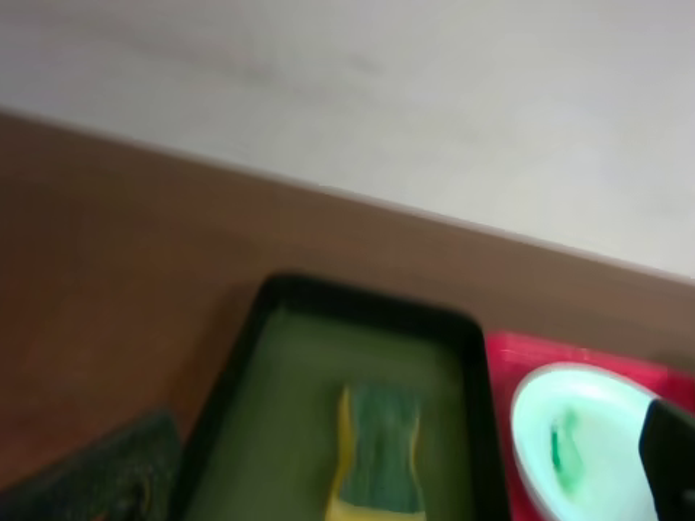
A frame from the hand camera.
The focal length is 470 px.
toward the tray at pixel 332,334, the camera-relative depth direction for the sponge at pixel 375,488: farther
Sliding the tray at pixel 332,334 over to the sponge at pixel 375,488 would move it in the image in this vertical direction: down.
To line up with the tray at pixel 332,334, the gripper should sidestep left.
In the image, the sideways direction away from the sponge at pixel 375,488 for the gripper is right.
